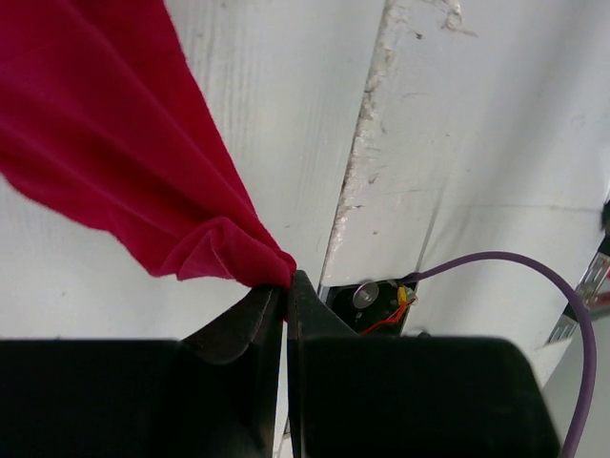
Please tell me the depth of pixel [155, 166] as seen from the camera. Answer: 17.7 cm, roughly.
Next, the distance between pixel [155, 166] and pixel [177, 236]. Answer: About 3.5 cm apart.
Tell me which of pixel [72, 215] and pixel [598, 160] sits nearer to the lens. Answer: The closer one is pixel [72, 215].
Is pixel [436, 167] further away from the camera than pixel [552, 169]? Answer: No
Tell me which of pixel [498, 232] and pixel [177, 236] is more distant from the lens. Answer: The farther one is pixel [498, 232].
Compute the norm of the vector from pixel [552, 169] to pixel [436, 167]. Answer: The distance is about 17.8 cm.
